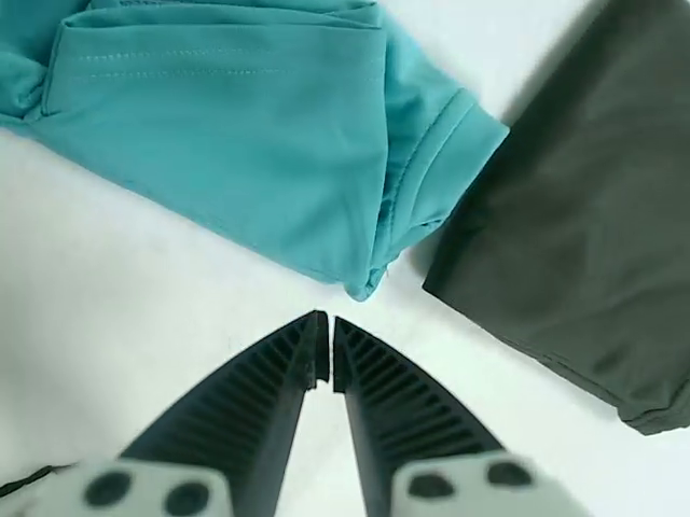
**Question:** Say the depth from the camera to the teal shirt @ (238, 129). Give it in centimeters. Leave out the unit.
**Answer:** 19

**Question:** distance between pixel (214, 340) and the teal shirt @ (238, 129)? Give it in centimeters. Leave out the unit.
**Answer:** 10

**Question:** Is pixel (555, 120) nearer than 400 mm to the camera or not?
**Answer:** Yep.

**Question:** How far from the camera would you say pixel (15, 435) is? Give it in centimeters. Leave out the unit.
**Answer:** 23

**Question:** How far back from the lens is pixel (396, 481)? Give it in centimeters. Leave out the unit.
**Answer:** 7

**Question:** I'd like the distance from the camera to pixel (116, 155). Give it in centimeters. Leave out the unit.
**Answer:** 19

